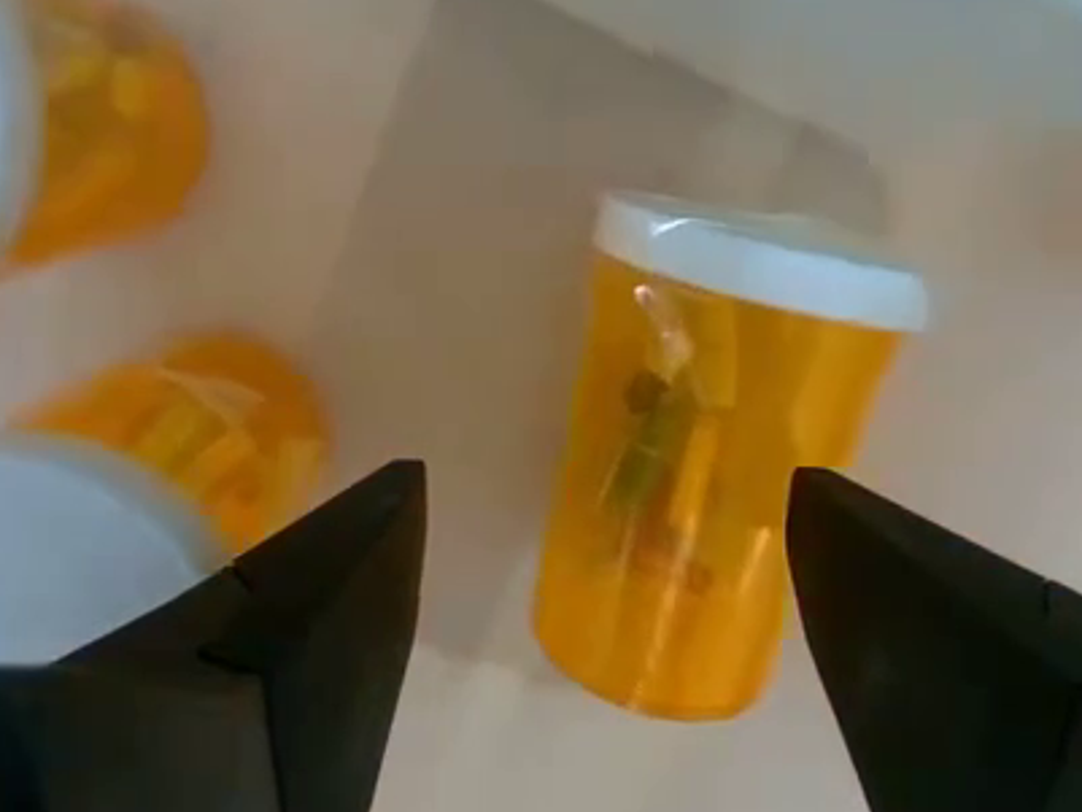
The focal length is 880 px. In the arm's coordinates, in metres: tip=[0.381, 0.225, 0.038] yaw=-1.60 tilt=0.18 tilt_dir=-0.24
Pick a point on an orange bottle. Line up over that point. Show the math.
Orange bottle: pixel (700, 470)
Going straight down, the gripper lands at: (608, 497)
Error right in the picture ≈ 0.011 m
Error up in the picture ≈ 0.004 m
Picture right, in the arm's axes = (cos(yaw), sin(yaw)) = (cos(-1.60), sin(-1.60)) = (-0.029, -1.000)
Picture up, in the arm's axes = (-sin(yaw), cos(yaw)) = (1.000, -0.029)
Move = error right × picture right + error up × picture up = 0.011 × (-0.029, -1.000) + 0.004 × (1.000, -0.029) = (0.004, -0.011) m
Target = tip + move = (0.381, 0.225) + (0.004, -0.011) = (0.385, 0.214) m
Distance to move = √(0.004² + (-0.011)²) = 0.012 m
Already lined up (within 0.02 m)? 0.012 < 0.02, so yes
